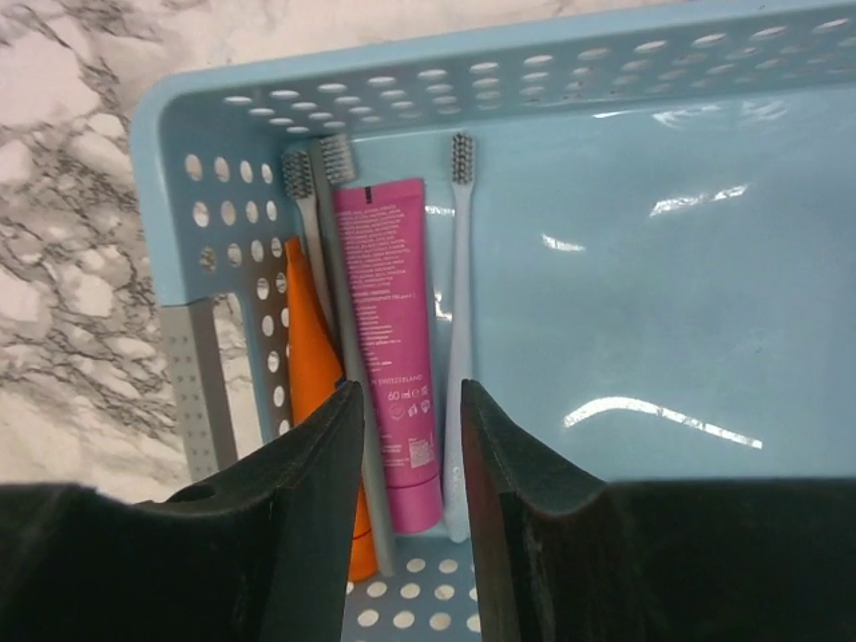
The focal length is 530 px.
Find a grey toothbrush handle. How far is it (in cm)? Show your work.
Position in the image: (355, 368)
Edges: (317, 141), (390, 575)
Span in the image = √((390 − 317)² + (575 − 141)²) = 440 px
True span ≈ 18.7 cm
Distance from the camera = focal length × true span ÷ span in the image = 530 × 18.7 ÷ 440 = 22.5 cm
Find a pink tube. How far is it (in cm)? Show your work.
Position in the image: (381, 217)
Edges: (377, 185), (432, 526)
Span in the image = √((432 − 377)² + (526 − 185)²) = 345 px
True span ≈ 14.8 cm
Distance from the camera = focal length × true span ÷ span in the image = 530 × 14.8 ÷ 345 = 22.7 cm
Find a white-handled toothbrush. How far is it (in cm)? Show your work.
Position in the image: (456, 514)
Edges: (455, 540), (464, 134)
Span in the image = √((464 − 455)² + (540 − 134)²) = 406 px
True span ≈ 18.0 cm
Distance from the camera = focal length × true span ÷ span in the image = 530 × 18.0 ÷ 406 = 23.5 cm
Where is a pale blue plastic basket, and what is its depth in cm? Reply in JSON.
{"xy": [664, 210], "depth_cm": 21.1}
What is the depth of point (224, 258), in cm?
17.8
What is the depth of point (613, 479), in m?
0.237
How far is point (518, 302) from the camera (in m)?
0.228
